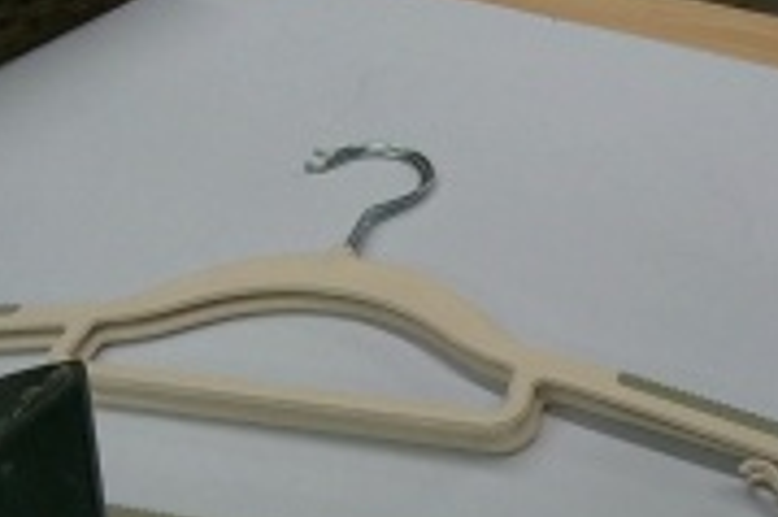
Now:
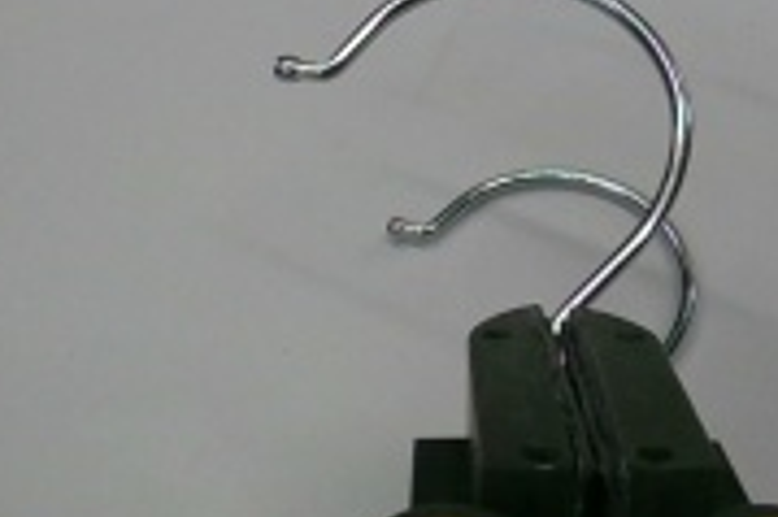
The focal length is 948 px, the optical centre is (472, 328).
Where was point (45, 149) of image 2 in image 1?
[156, 140]
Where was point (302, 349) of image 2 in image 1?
[261, 200]
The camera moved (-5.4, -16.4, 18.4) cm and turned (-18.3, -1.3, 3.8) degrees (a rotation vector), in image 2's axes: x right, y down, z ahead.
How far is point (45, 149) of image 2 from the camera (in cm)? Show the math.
Match in image 1: (156, 140)
Lens distortion: small
With the camera's turn undone = (156, 140) rotated by (18.3, 1.3, -3.8) degrees = (119, -181)
Shift in y = -181 − 149 = -330 px
Pixels from centre = -181 − 328 = -509 px
Depth = (focal length × move down − pixels from centre × move ahead) / shift = (948 × (-16.4) − (-509) × 18.4) / (-330) = (-15547.2 − (-9365.6)) / (-330) = -6181.6 / (-330) = 18.7 cm
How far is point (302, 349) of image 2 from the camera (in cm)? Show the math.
Match in image 1: (261, 200)
Lens distortion: small
With the camera's turn undone = (261, 200) rotated by (18.3, 1.3, -3.8) degrees = (244, -117)
Shift in y = -117 − 349 = -466 px
Pixels from centre = -117 − 328 = -445 px
Depth = (focal length × move down − pixels from centre × move ahead) / shift = (948 × (-16.4) − (-445) × 18.4) / (-466) = (-15547.2 − (-8188)) / (-466) = -7359.2 / (-466) = 15.8 cm
